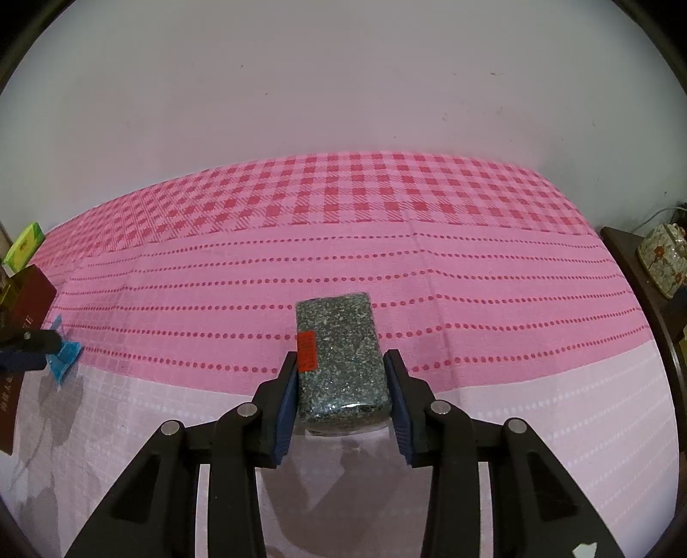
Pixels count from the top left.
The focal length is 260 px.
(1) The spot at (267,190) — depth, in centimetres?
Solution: around 24.4 cm
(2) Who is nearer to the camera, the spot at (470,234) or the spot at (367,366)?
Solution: the spot at (367,366)
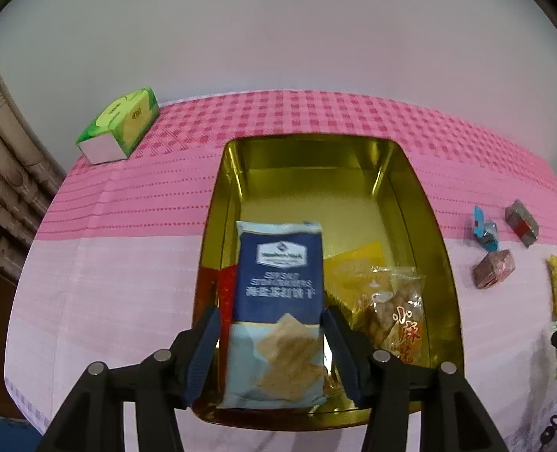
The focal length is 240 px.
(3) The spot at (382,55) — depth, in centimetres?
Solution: around 29.4 cm
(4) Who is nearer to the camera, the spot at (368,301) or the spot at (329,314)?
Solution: the spot at (329,314)
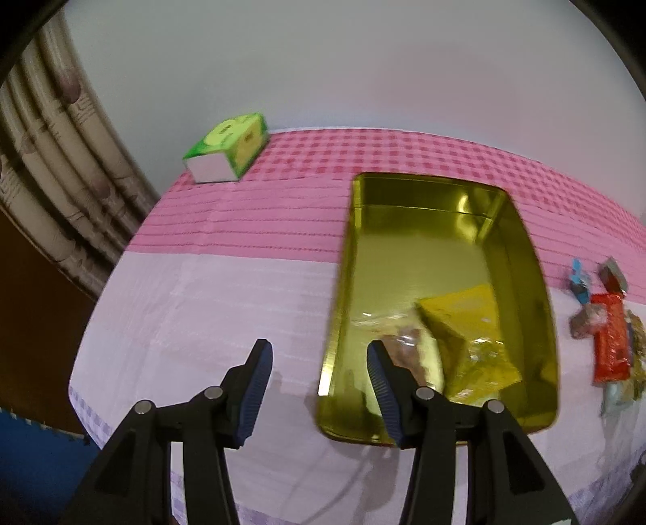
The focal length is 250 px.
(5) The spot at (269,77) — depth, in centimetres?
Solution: around 33.1 cm
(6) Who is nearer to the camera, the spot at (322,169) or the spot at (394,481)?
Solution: the spot at (394,481)
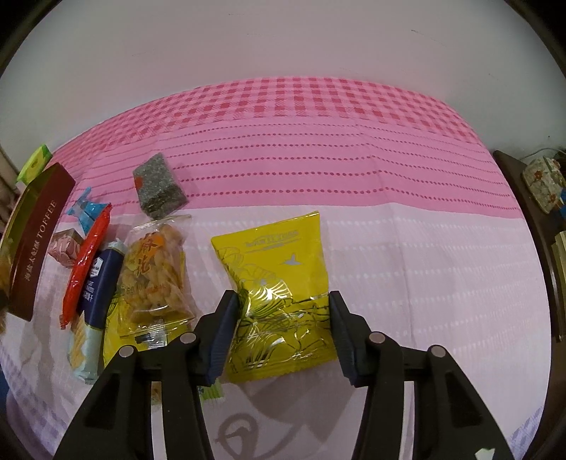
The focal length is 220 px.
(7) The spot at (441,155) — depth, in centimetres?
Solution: around 19.1 cm
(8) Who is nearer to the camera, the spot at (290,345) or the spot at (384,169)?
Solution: the spot at (290,345)
